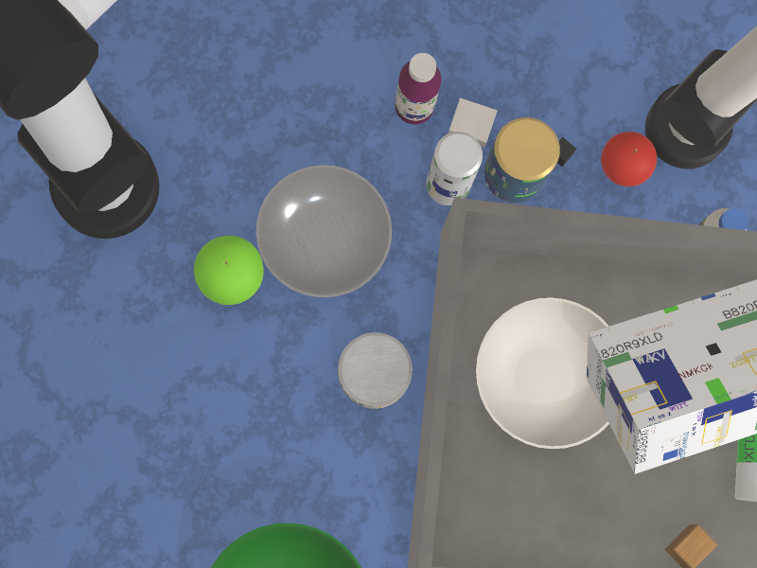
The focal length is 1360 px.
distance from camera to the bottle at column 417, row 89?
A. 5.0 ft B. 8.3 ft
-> A
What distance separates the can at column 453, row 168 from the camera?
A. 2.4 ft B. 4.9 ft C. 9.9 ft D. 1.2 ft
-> B
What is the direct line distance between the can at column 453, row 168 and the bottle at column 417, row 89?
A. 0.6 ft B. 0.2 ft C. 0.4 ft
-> C
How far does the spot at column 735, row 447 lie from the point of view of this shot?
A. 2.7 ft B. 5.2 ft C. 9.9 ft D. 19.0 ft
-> B
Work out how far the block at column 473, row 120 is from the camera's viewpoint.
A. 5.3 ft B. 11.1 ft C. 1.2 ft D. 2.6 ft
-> A
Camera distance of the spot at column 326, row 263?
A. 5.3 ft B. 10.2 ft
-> A
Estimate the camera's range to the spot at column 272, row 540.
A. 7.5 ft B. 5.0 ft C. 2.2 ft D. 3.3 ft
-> B
